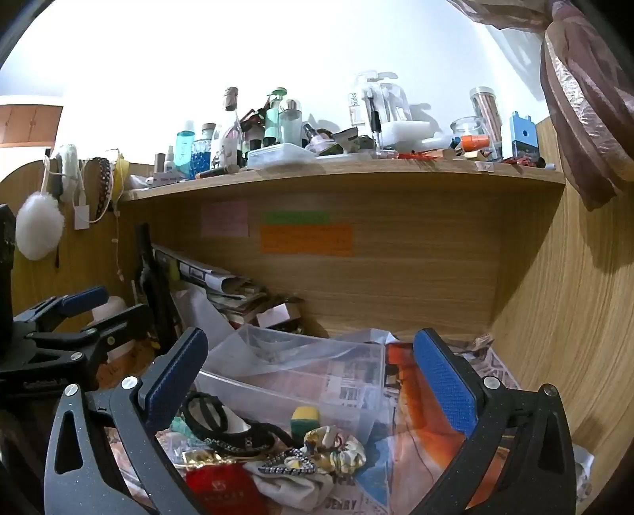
1. please estimate depth for the point at 222,236
576 millimetres
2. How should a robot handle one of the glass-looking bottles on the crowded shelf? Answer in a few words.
Grip gently, keep upright, avoid neighbouring items.
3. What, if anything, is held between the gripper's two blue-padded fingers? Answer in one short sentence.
The gripper is open and isn't holding anything.
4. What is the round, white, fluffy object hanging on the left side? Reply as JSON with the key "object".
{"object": "pom-pom"}
